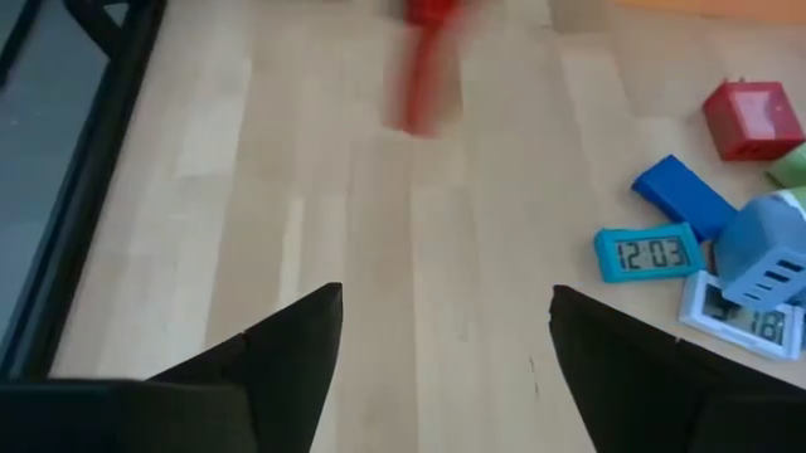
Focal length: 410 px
- If the frame stays fixed, which way must the picture move to put the blue digital clock located at (650, 253) in the centre, left or right?
a. left
b. right
- a. left
- For the blue digital clock located at (650, 253) to come late in a sideways sweep across the picture, which side should the sweep start on, left or right?
a. right
b. left
- b. left
- If this photo were flipped upside down, would the dark blue block located at (668, 184) appear below the small digital clock located at (762, 331)?
a. no
b. yes
- b. yes
- If only the left half of the picture were kept, would the small digital clock located at (762, 331) be cropped out?
a. yes
b. no
- a. yes
- If the gripper moved right, as seen from its wrist camera, would that carry it toward the small digital clock located at (762, 331)?
a. yes
b. no
- a. yes
